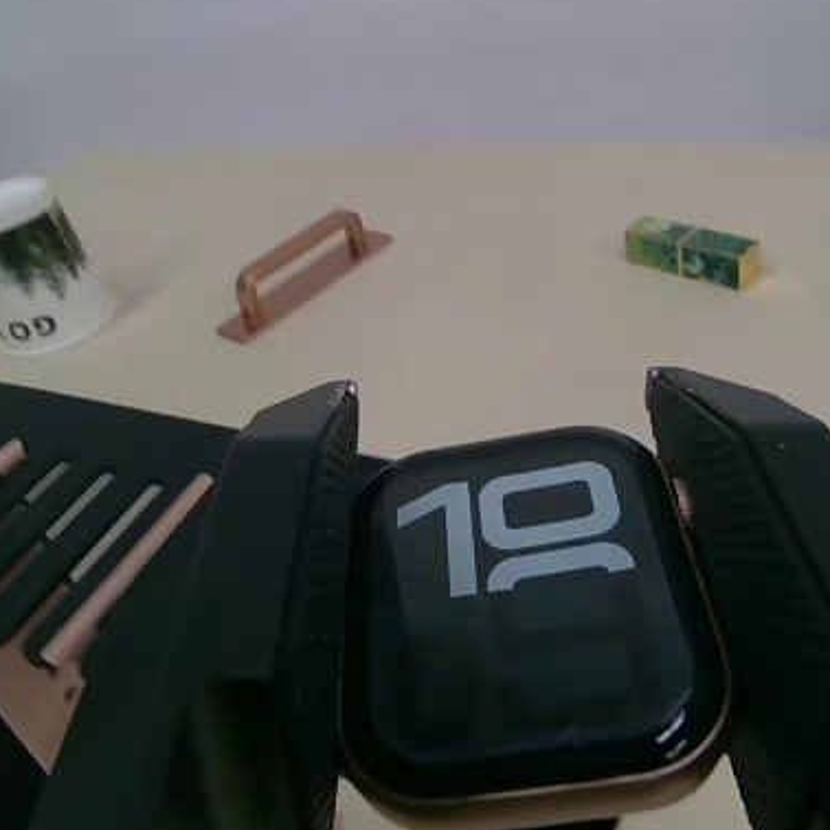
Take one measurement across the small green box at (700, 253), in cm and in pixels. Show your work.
Physical span ~ 7.3 cm
Edges: (625, 237), (760, 267)
Apparent span = sqrt((760 - 625)**2 + (267 - 237)**2) = 138 px
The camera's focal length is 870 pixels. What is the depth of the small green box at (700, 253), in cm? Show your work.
Distance from the camera = focal length * physical span / apparent span = 870 * 7.3 / 138 = 46.0 cm
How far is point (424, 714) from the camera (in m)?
0.073
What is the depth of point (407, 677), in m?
0.075
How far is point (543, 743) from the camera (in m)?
0.069
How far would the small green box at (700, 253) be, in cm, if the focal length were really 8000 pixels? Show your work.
Distance from the camera = focal length * physical span / apparent span = 8000 * 7.3 / 138 = 423.2 cm
